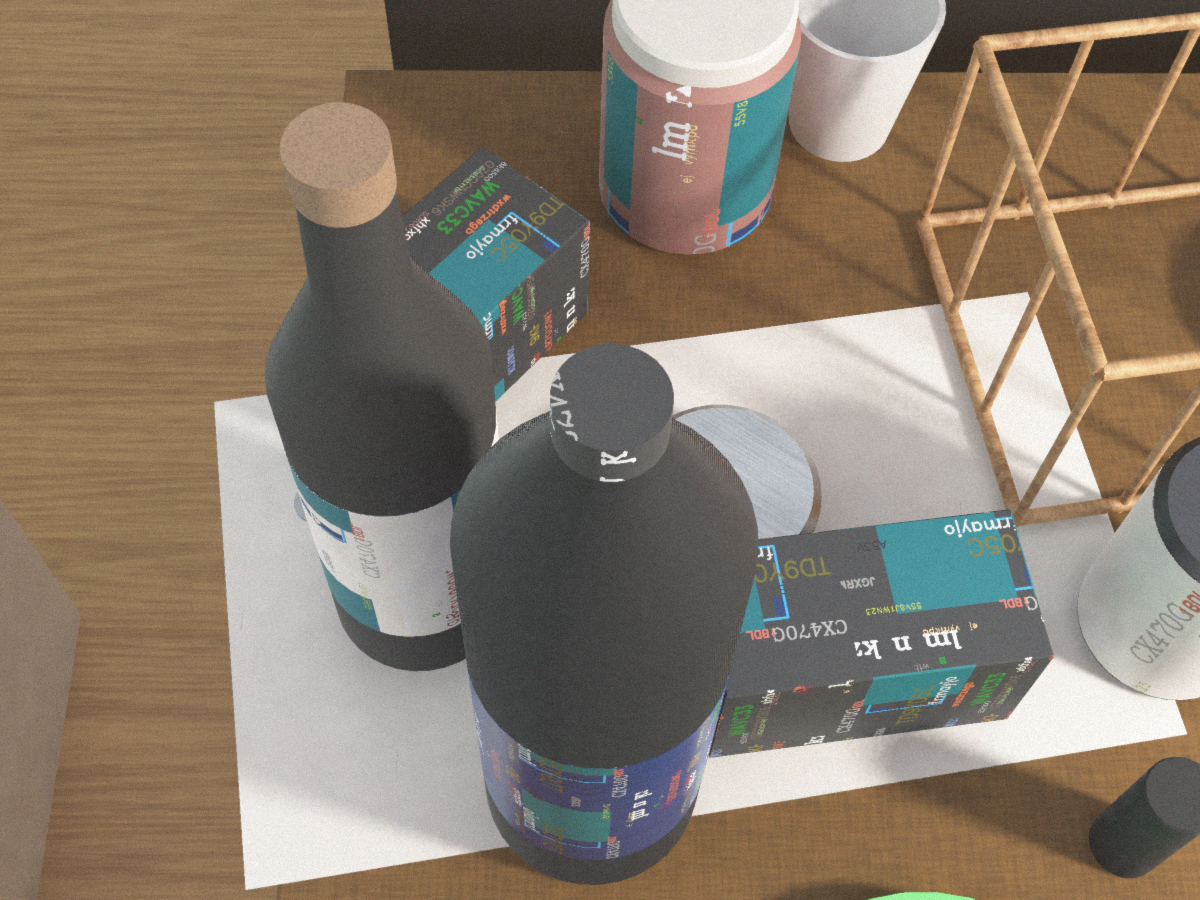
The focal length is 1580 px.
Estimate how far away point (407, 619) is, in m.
0.62
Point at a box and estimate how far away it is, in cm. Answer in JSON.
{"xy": [883, 634], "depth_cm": 60.7}
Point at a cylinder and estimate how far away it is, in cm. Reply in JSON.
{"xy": [1149, 819], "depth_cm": 58.5}
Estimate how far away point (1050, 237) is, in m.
0.62
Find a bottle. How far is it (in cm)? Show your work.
Pixel: (376, 394)
Opposite edges: (275, 420), (490, 352)
Size in the image = √((490 − 275)² + (420 − 352)²) = 225 px
Real size ≈ 7.4 cm
Depth = focal length × real size / size in the image = 1580 × 7.4 / 225 = 52.0 cm
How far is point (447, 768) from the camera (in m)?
0.65
